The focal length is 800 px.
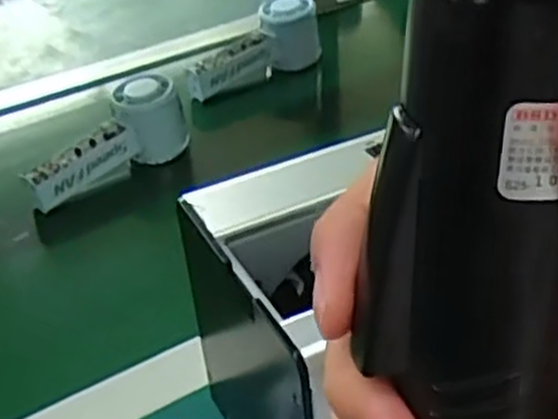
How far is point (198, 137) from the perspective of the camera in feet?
2.452

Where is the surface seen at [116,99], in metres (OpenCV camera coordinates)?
(-0.135, -0.092, 0.676)

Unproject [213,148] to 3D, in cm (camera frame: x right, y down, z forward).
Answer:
(-6.1, -5.6, 75.0)

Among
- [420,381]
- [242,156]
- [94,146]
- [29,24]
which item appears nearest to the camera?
[420,381]

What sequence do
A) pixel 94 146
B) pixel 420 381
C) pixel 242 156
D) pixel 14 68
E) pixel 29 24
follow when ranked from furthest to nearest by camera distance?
pixel 29 24 → pixel 14 68 → pixel 242 156 → pixel 94 146 → pixel 420 381

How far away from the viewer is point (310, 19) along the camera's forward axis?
2.642ft

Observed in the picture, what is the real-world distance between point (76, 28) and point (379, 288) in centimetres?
86.7

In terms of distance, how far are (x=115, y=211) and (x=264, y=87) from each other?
0.700 ft

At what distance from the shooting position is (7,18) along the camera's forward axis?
994mm

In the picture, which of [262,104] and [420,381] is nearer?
[420,381]

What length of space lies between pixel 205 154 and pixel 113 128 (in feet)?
0.323

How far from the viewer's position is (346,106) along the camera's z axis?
846mm

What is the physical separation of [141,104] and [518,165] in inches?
22.35

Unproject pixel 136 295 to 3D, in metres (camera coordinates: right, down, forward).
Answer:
(-0.123, 0.074, 0.690)

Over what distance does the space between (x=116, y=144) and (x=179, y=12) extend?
0.382 m

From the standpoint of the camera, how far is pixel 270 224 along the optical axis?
349 millimetres

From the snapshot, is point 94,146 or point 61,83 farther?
point 61,83

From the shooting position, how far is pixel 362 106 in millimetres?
855

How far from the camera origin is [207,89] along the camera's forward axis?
2.557 ft

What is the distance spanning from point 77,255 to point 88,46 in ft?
1.108

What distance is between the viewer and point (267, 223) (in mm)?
349

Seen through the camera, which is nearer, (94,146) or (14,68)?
(94,146)

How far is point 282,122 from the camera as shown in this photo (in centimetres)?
81.2
